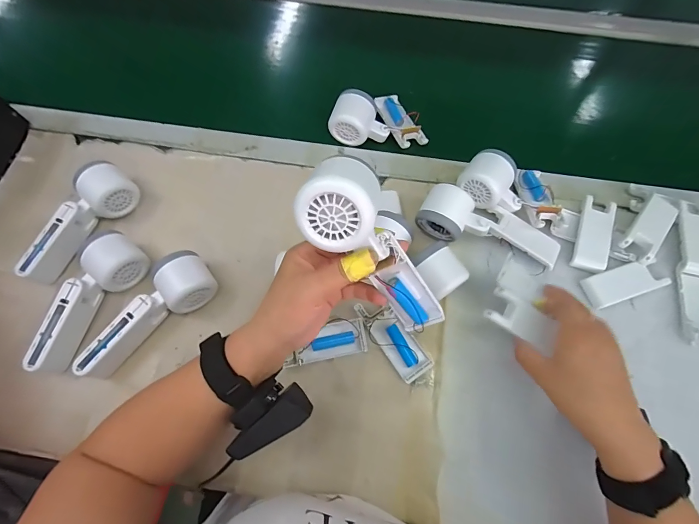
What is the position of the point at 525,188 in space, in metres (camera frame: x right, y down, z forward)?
(0.232, -0.097, 0.472)

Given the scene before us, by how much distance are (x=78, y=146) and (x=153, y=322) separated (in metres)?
0.299

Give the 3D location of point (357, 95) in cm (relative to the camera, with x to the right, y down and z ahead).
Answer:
(1.1, -22.9, 49.1)

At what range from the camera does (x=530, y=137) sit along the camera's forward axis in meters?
0.569

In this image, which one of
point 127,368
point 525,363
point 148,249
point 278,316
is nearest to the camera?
point 278,316

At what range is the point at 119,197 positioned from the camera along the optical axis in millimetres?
458

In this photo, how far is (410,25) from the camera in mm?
614

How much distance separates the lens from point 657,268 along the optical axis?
0.433 meters

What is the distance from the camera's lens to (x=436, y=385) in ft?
1.337

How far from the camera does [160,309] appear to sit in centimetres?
41.3

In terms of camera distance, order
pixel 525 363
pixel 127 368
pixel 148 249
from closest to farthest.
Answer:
1. pixel 525 363
2. pixel 127 368
3. pixel 148 249

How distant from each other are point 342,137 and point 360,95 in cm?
6.0

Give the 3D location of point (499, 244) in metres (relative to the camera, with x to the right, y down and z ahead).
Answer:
(0.192, -0.022, 0.458)

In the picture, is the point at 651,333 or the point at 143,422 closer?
the point at 143,422

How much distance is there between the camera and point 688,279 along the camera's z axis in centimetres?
42.7

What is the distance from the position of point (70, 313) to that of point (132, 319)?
0.072 metres

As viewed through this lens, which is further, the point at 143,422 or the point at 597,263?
the point at 597,263

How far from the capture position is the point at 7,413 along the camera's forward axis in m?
0.383

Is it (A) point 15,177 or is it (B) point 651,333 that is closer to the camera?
(B) point 651,333

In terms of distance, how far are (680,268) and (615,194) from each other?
116 millimetres

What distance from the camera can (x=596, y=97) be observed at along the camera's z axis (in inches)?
20.46

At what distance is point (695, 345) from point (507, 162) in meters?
0.296

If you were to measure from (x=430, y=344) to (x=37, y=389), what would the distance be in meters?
0.441
